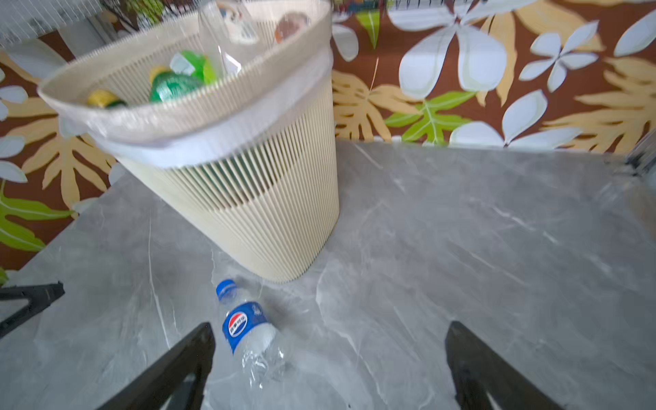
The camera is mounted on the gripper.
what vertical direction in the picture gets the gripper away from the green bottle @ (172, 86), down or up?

down

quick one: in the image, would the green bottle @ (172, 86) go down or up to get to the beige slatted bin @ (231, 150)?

down

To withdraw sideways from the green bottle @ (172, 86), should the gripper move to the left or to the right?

right

